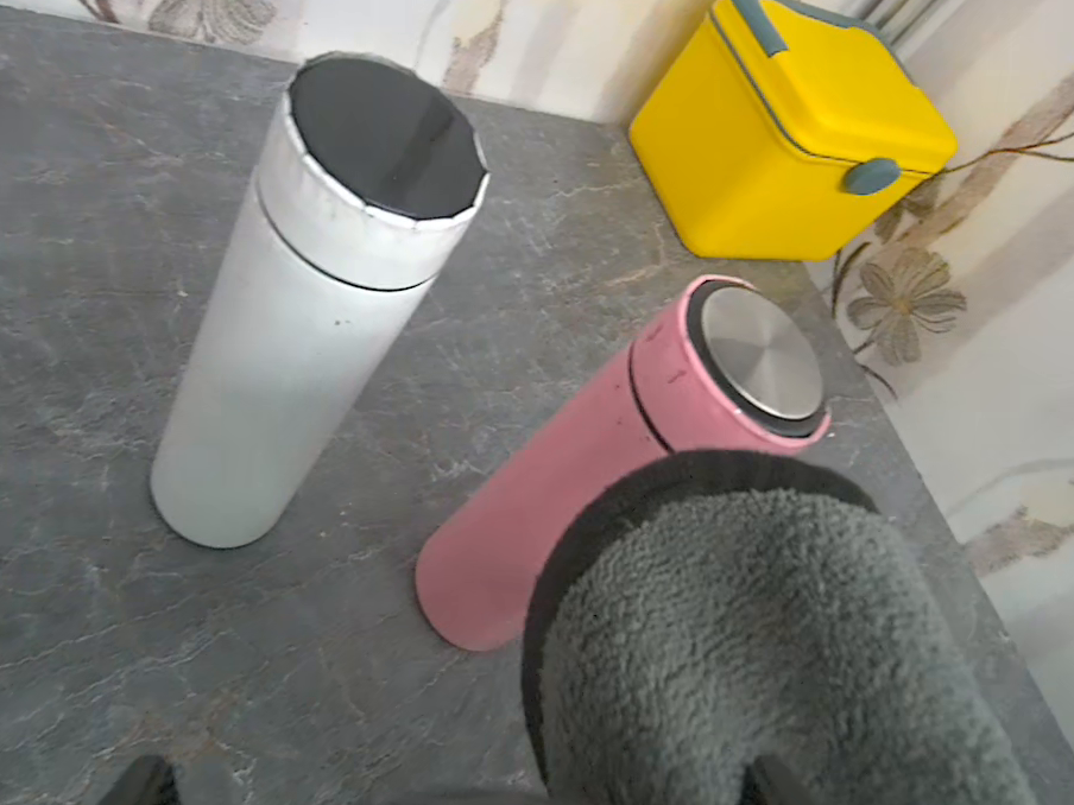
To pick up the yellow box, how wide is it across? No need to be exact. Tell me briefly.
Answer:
Probably around 24 centimetres.
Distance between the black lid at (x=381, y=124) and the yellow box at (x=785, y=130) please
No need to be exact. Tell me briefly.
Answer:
Around 46 centimetres, point to point.
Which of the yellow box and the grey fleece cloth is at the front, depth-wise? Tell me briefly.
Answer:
It's the grey fleece cloth.
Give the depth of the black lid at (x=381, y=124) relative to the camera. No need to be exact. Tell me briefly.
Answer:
Around 23 centimetres.
